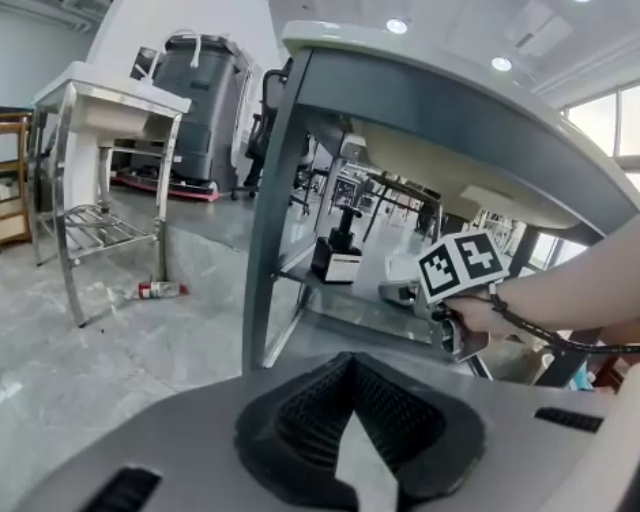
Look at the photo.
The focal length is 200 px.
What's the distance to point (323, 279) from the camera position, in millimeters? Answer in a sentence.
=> Point (323, 279) sits about 354 mm away.
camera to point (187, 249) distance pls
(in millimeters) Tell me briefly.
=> 793 mm or so.
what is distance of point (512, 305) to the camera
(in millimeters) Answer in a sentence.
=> The camera is 162 mm from point (512, 305).
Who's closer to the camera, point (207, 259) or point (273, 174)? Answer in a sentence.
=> It looks like point (273, 174) is nearer.
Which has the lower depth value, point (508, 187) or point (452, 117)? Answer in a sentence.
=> Point (452, 117) is closer to the camera.
